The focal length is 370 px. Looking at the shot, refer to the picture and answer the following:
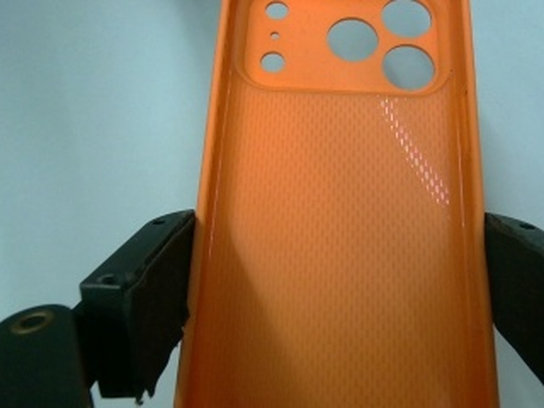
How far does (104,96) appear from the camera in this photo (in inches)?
7.14

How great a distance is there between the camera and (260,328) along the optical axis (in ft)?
0.273

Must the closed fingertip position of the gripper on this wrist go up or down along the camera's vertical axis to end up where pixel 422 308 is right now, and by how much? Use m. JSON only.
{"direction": "down", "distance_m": 0.017}

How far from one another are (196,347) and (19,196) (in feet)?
0.430

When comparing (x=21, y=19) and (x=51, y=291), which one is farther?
(x=21, y=19)

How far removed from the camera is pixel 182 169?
0.546 feet

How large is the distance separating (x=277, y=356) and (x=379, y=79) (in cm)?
7.5

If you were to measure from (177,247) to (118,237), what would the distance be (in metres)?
0.092

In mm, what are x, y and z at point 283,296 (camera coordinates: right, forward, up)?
(3, 85, -21)

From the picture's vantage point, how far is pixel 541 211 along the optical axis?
14.8 centimetres

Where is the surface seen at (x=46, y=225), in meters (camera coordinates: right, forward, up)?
(-0.095, 0.163, -0.009)

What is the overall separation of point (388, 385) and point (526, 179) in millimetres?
124

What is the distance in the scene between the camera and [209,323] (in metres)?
0.085

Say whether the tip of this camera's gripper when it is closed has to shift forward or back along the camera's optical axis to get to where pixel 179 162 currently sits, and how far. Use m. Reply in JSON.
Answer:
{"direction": "forward", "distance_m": 0.056}

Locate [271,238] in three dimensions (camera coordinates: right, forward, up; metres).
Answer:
(0.000, 0.089, -0.008)

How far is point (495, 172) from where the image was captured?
0.155 m

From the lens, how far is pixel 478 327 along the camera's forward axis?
7.7 cm

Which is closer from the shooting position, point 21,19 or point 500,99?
point 500,99

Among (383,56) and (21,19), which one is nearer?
(383,56)

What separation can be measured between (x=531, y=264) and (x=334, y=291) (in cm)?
4.0

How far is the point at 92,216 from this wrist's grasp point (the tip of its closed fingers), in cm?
10.6

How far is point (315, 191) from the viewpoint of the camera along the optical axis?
91mm

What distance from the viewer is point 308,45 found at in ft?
0.335

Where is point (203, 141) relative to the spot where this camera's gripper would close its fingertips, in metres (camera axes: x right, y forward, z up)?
(-0.048, 0.058, 0.035)

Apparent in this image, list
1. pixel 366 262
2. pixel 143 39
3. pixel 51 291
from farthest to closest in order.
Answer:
1. pixel 143 39
2. pixel 51 291
3. pixel 366 262

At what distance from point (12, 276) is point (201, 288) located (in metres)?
0.115

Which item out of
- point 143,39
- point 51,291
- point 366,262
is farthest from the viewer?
point 143,39
